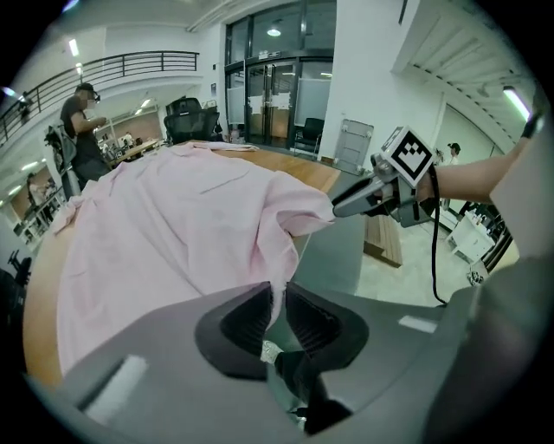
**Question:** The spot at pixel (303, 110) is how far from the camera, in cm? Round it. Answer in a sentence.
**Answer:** The camera sees the spot at pixel (303, 110) at a depth of 273 cm.

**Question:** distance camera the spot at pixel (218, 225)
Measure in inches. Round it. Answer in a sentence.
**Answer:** In this image, the depth of the spot at pixel (218, 225) is roughly 7 in.

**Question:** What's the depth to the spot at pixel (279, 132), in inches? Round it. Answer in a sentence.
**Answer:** From where the picture was taken, the spot at pixel (279, 132) is about 133 in away.

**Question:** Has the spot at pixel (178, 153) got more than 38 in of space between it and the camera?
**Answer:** nope

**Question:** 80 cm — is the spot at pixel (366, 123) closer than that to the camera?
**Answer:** nope

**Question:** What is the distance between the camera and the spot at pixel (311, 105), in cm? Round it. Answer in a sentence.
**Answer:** The spot at pixel (311, 105) lies at roughly 256 cm from the camera.

